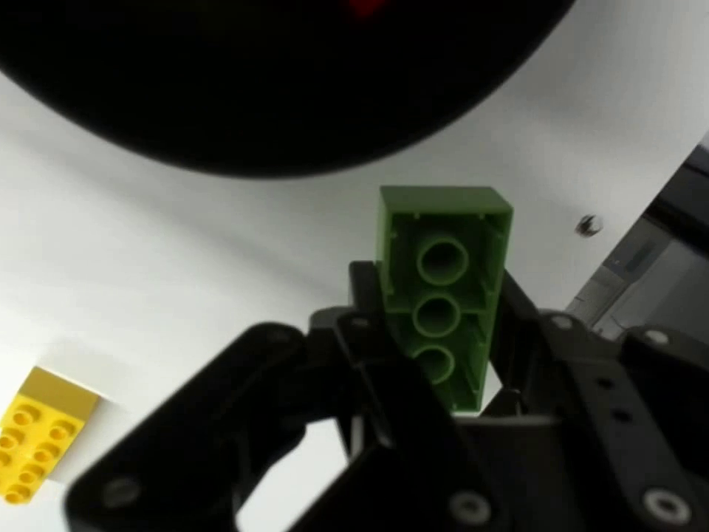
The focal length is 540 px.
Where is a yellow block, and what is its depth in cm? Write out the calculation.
Position in the image: (51, 407)
Opposite edges: (1, 420), (60, 458)
Span in the image = sqrt((60 - 1)^2 + (458 - 420)^2) = 70 px
Actual span: about 3.0 cm
Depth = focal length * actual span / span in the image = 540 * 3.0 / 70 = 23.1 cm
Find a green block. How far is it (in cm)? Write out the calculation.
Position in the image: (445, 222)
Opposite edges: (383, 294), (497, 301)
Span in the image = sqrt((497 - 383)^2 + (301 - 294)^2) = 114 px
Actual span: about 3.1 cm
Depth = focal length * actual span / span in the image = 540 * 3.1 / 114 = 14.7 cm
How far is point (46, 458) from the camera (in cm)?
24.7
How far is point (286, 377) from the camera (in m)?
0.11
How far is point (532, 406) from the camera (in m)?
0.13
